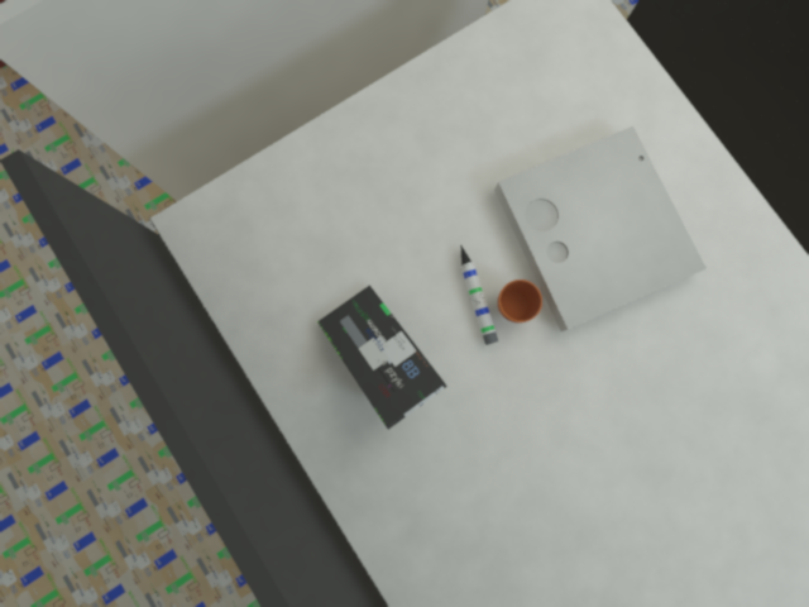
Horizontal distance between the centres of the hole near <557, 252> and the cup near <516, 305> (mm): 84
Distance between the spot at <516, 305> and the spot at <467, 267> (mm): 83
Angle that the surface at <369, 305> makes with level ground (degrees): 25
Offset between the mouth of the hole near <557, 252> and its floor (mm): 7
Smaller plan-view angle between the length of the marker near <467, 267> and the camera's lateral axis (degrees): 74
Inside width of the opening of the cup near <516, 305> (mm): 50
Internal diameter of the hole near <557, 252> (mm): 29
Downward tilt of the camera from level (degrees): 82
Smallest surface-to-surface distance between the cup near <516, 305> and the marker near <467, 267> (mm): 12
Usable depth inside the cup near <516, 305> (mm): 40
